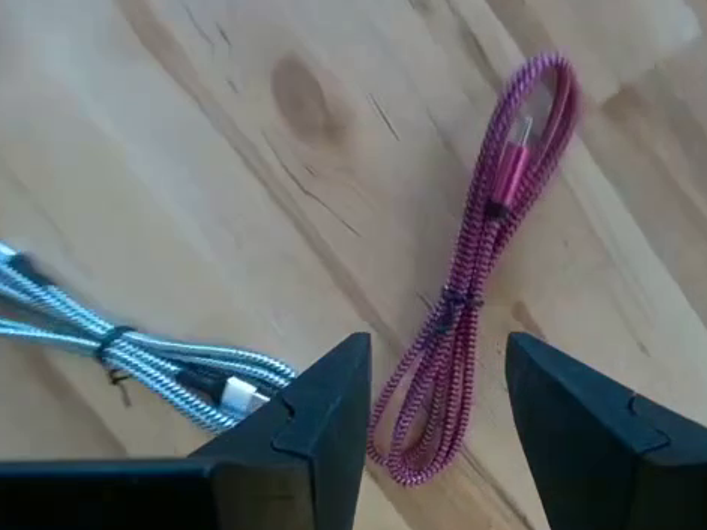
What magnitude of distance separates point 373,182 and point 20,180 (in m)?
0.143

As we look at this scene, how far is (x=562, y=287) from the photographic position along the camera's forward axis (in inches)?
6.17

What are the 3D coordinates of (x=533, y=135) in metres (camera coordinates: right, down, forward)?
(0.057, -0.041, 0.149)

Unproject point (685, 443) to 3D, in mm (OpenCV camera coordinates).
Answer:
(41, 22, 56)

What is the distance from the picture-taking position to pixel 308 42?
0.162 metres

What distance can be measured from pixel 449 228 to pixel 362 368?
0.086 m

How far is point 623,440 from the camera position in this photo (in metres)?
0.058

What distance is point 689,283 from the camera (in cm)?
14.6

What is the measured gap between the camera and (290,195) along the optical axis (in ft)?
0.574

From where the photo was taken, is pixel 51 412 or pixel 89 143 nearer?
pixel 89 143

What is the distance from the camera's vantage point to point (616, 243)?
149mm

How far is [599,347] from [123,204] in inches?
7.15

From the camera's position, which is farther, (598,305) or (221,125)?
(221,125)

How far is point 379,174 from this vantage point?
16.5 centimetres

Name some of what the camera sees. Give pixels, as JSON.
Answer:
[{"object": "pink cable", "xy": [469, 299]}]

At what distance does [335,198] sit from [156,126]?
0.071 metres

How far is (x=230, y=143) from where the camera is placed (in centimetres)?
17.6

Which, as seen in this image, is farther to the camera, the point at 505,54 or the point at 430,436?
the point at 430,436
